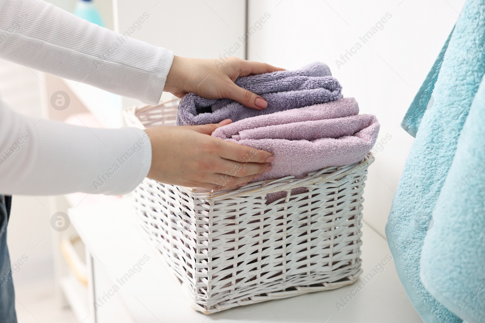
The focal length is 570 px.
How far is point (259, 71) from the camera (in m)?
0.908
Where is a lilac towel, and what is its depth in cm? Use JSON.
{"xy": [308, 137], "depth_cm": 81.3}
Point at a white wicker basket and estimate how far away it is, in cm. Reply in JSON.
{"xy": [254, 232], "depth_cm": 83.3}
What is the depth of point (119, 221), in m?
1.098
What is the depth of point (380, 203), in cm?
105.7
